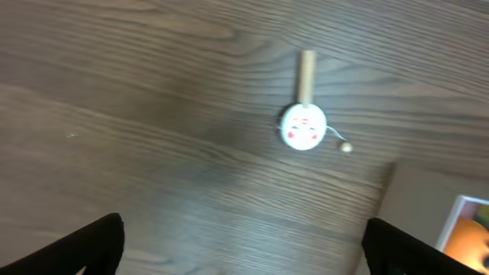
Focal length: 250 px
Q1. quick check: gripper to the left of the orange toy? Yes or no?
A1. yes

Q2. From the wooden handle, which vertical direction in the image leads to the orange toy? Say up or down.
A2. down

Q3. Given the wooden handle, is the orange toy left or right of it in the image?
A3. right

Q4. do the fingertips overshoot the wooden handle when the gripper goes 10 centimetres forward? Yes or no?
A4. no

